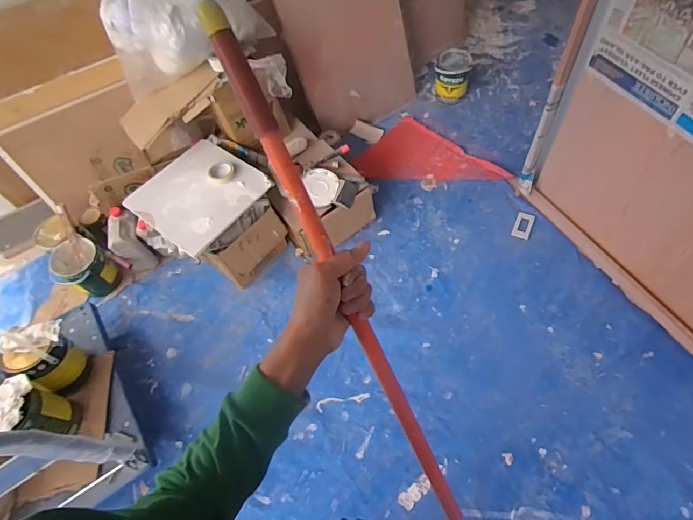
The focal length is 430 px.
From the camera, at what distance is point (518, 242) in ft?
5.62

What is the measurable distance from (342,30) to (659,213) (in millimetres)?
1485

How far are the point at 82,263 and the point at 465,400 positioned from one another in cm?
157.5

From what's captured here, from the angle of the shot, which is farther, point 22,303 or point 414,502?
point 22,303

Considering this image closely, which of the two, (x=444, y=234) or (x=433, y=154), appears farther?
(x=433, y=154)

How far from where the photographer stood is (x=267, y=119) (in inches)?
16.35

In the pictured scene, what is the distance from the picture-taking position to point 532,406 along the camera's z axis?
1429 mm

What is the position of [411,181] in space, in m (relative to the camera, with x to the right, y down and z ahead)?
(0.300, -0.359, 1.952)

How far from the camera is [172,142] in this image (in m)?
1.79

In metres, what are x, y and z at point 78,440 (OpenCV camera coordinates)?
(-0.619, 0.419, 1.051)

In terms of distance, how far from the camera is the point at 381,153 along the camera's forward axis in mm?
2031

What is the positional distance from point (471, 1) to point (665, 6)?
1.63 metres

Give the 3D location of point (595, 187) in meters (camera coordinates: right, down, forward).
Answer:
(0.879, -0.255, 1.465)

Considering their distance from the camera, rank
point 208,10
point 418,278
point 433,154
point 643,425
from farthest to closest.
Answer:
point 433,154 → point 418,278 → point 643,425 → point 208,10

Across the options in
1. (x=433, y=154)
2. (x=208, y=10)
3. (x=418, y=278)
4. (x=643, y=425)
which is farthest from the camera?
(x=433, y=154)

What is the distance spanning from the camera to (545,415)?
1.41m

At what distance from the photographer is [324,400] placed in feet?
4.98

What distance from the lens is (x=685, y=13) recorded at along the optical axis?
3.128 feet

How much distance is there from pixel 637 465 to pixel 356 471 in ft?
2.87

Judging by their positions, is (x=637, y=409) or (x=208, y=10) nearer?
(x=208, y=10)

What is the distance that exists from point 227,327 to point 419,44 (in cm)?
165.9

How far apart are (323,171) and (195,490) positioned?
1433mm

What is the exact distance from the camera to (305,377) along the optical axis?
1.482 feet
